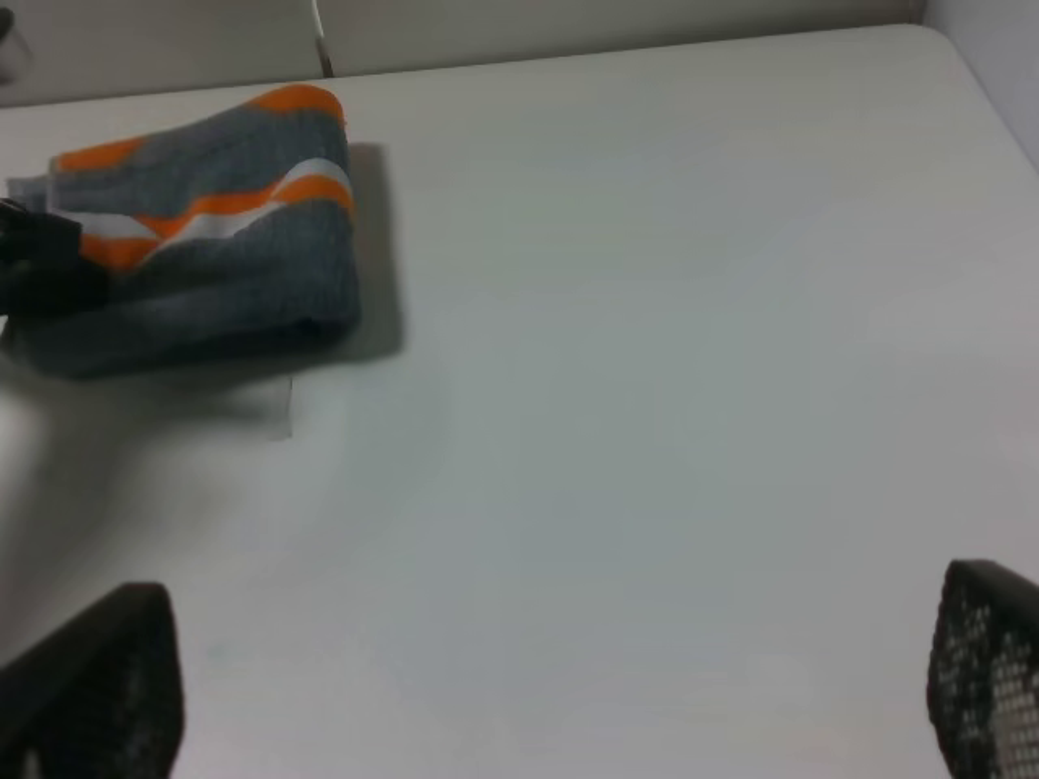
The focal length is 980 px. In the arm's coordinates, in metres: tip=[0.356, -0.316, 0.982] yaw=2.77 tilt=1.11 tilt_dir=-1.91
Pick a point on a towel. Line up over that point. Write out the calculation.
Towel: at (211, 242)
Going straight down, the gripper lands: below the image
Error right in the image ≈ -0.173 m
Error up in the image ≈ 0.334 m
Image right, in the arm's axes = (cos(yaw), sin(yaw)) = (cos(2.77), sin(2.77)) = (-0.932, 0.363)
Image up, in the arm's axes = (-sin(yaw), cos(yaw)) = (-0.363, -0.932)
Move = error right × image right + error up × image up = -0.173 × (-0.932, 0.363) + 0.334 × (-0.363, -0.932) = (0.040, -0.374) m
Target = tip + move = (0.356, -0.316) + (0.040, -0.374) = (0.396, -0.690) m
Distance to move = √(0.040² + (-0.374)²) = 0.376 m
Lined up already (within 0.02 m)? 0.376 ≥ 0.02, so no
